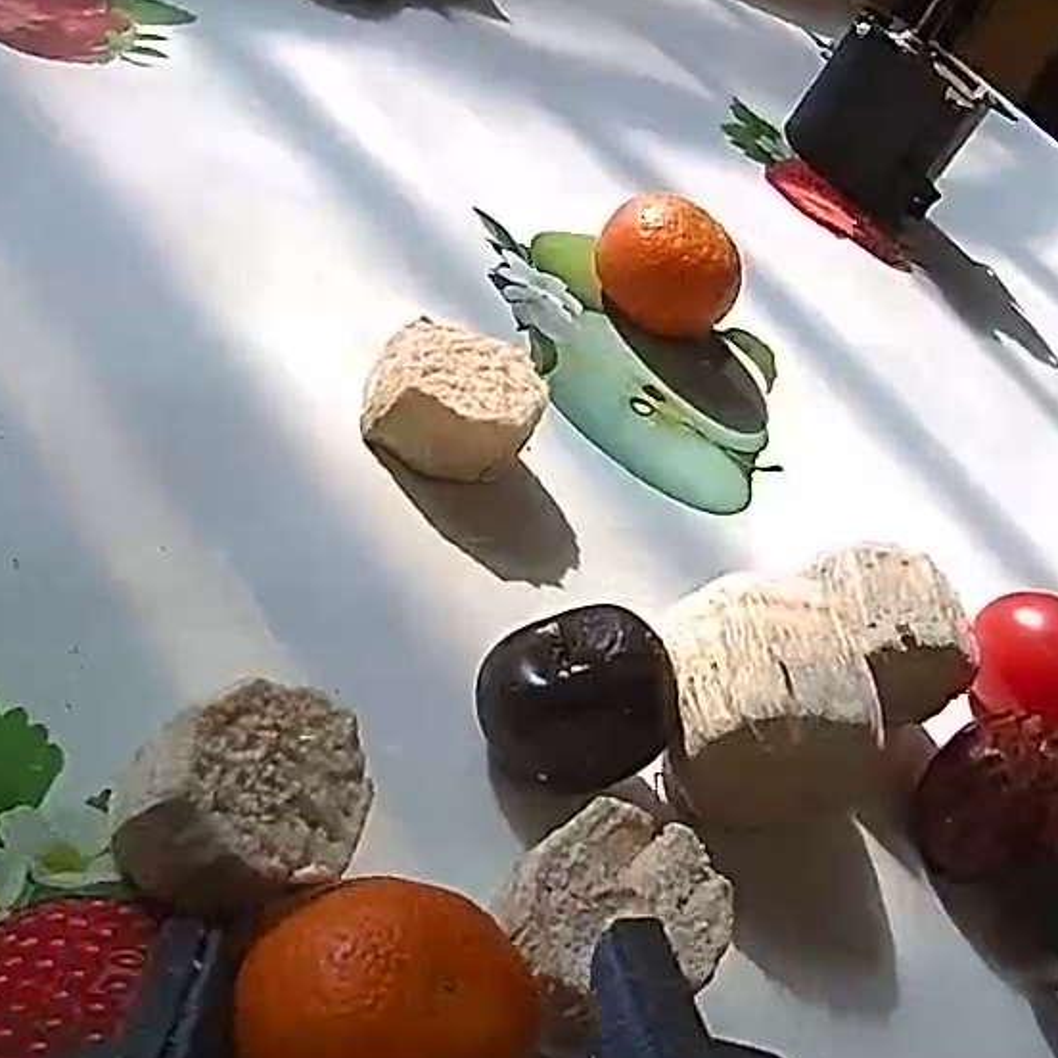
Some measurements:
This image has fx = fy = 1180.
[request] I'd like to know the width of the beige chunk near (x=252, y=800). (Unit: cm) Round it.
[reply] approx. 3cm
